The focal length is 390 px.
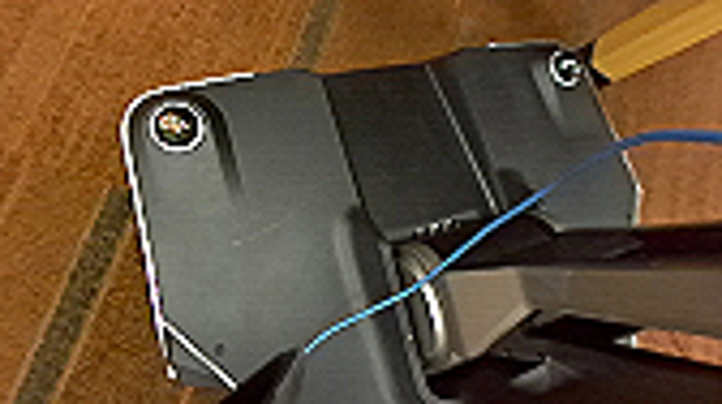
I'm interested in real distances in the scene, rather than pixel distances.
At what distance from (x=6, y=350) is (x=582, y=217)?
0.835 m

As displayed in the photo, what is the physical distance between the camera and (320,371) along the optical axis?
0.379 m

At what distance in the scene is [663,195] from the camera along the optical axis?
996 millimetres

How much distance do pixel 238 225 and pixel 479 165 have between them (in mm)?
310

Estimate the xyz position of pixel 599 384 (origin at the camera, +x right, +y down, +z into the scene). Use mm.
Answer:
(143, 109, 233)

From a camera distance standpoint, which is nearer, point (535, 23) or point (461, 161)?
point (461, 161)

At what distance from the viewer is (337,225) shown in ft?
1.373

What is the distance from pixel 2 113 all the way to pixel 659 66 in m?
1.470

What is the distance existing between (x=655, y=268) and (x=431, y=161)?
32.7 centimetres

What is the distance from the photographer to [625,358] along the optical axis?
0.768 feet

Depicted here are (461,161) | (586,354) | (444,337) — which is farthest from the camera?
(461,161)

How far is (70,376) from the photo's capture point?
0.584 meters

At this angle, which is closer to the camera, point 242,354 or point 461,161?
point 242,354

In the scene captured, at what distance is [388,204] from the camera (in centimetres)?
47.0

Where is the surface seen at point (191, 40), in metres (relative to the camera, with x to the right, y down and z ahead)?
(-0.305, -0.291, 0.701)

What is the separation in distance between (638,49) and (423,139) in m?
0.651

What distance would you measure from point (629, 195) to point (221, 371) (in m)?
0.575

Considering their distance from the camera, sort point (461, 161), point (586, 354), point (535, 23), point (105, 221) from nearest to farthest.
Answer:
point (586, 354), point (461, 161), point (105, 221), point (535, 23)

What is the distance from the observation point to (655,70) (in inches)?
41.69

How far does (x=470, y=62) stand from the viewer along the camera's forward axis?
53.8 cm

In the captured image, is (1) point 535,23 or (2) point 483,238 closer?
(2) point 483,238

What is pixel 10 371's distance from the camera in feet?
1.856

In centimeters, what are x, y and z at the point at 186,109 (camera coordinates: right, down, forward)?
(-18.2, -9.7, 40.8)
